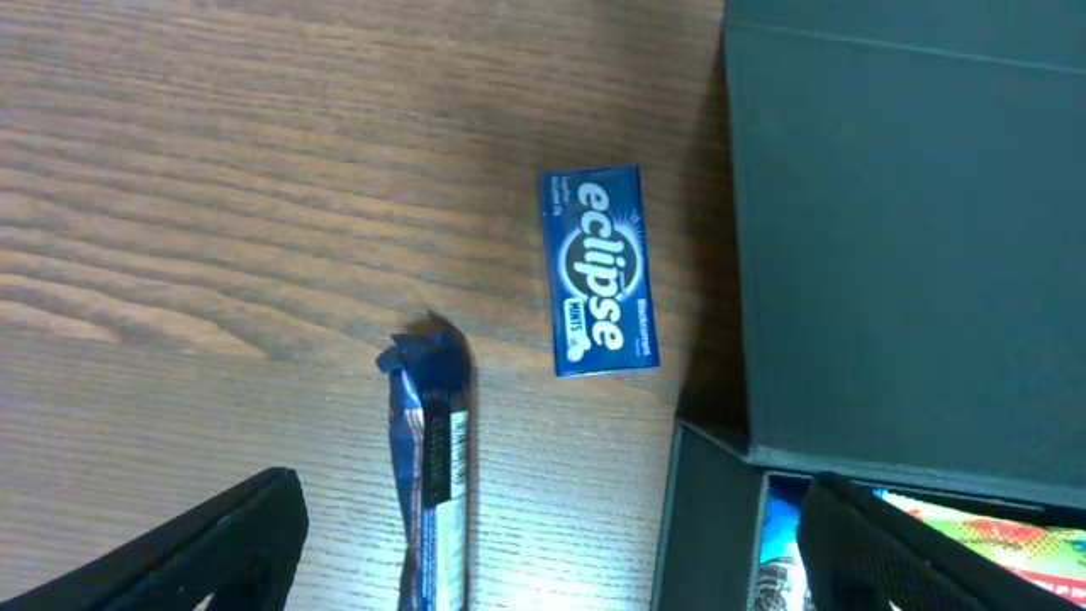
The estimate for the length of the small blue packet at pixel 589,197 is 7.5cm.
In reality, the small blue packet at pixel 589,197 is 3.6cm wide.
Looking through the camera, the small blue packet at pixel 589,197 is about 20.4cm away.
The Oreo packet at pixel 425,364 lies at a distance from the small blue packet at pixel 589,197 of about 8.6cm.
